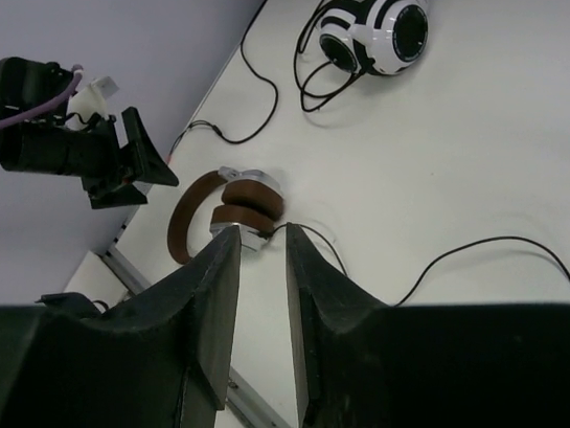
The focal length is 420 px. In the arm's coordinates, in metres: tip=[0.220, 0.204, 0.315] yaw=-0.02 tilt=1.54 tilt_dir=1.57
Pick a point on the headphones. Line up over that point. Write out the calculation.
Headphones: pixel (373, 36)
Where the gripper would land: (479, 380)
Error right in the picture ~ 0.012 m, after correcting for the viewing angle (in raw pixels, the point is left of the landing spot)
Error up in the picture ~ 0.351 m
Picture right, in the arm's axes = (cos(yaw), sin(yaw)) = (cos(-0.02), sin(-0.02)) = (1.000, -0.020)
Picture up, in the arm's axes = (-sin(yaw), cos(yaw)) = (0.020, 1.000)
Move = error right * picture right + error up * picture up = 0.012 * (1.000, -0.020) + 0.351 * (0.020, 1.000) = (0.019, 0.351) m
Goal = tip + move = (0.220, 0.204) + (0.019, 0.351) = (0.239, 0.555) m
Length of the move = sqrt(0.019**2 + 0.351**2) = 0.352 m
Already lined up (within 0.02 m)? 0.352 >= 0.02, so no
